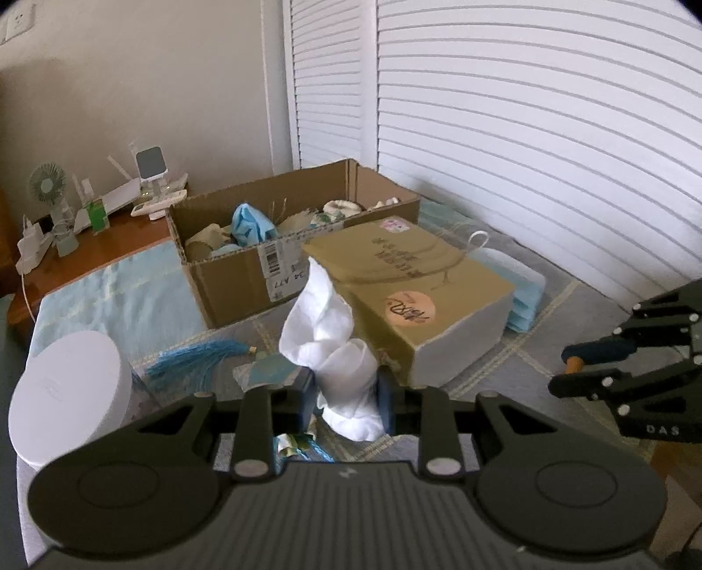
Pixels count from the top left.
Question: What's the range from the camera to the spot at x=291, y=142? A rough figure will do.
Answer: 0.91 meters

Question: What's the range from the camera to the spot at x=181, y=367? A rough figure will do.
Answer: 0.23 meters

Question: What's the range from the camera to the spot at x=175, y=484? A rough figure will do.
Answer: 0.05 meters

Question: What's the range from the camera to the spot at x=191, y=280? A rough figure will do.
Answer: 0.22 meters

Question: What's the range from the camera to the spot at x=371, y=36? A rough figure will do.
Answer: 0.42 meters

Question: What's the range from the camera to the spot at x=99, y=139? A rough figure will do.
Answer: 0.61 meters

